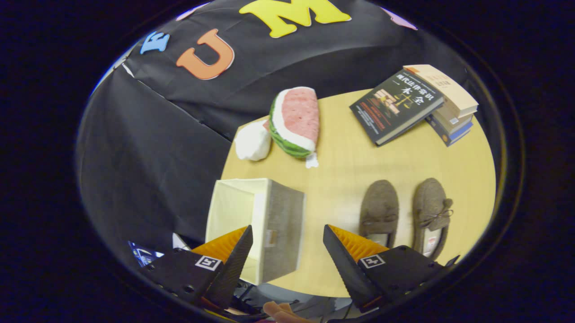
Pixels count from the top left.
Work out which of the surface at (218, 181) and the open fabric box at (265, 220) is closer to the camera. The open fabric box at (265, 220)
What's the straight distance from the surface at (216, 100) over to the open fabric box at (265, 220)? 81.6 centimetres
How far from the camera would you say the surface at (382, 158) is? 33.5 centimetres
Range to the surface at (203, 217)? 90.5 centimetres
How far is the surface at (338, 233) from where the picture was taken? 11.8 centimetres
